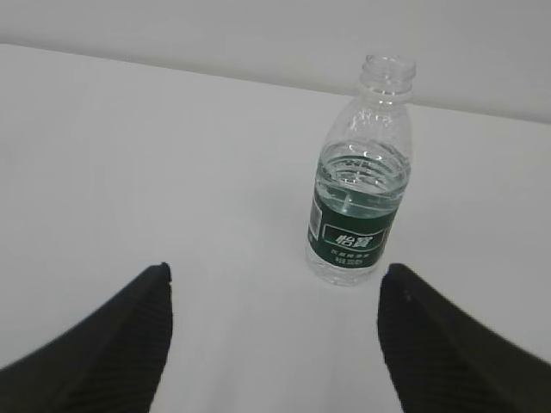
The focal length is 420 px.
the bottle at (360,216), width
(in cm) About 5.8 cm.
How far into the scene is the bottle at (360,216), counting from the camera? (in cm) It's about 27.4 cm away.
